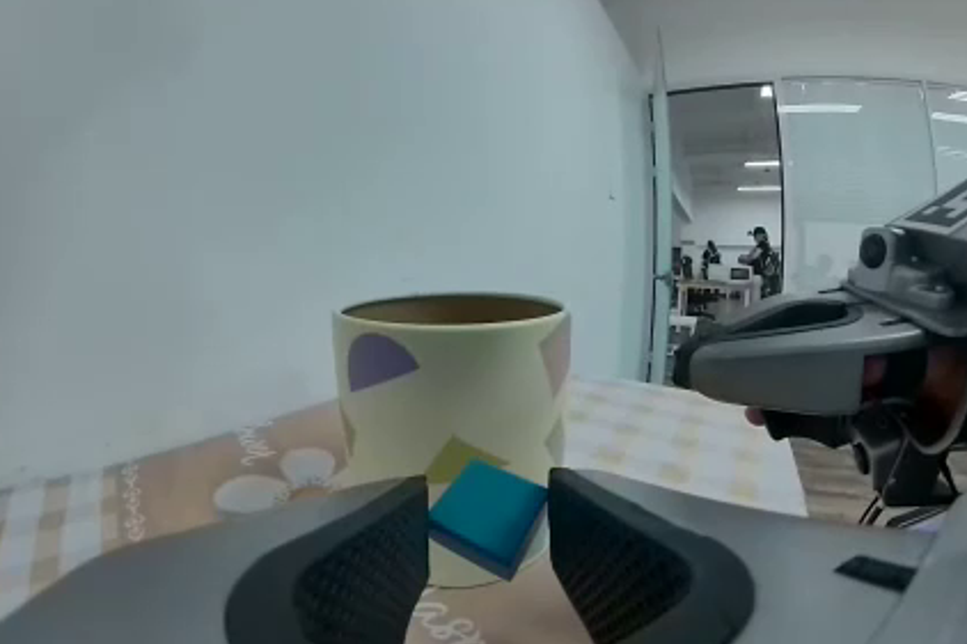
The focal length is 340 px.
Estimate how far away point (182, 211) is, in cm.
31.8
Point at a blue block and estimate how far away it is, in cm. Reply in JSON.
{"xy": [484, 519], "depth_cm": 10.4}
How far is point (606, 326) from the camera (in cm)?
162.5
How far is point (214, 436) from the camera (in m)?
0.35
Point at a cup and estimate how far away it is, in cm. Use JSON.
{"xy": [454, 379], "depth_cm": 17.9}
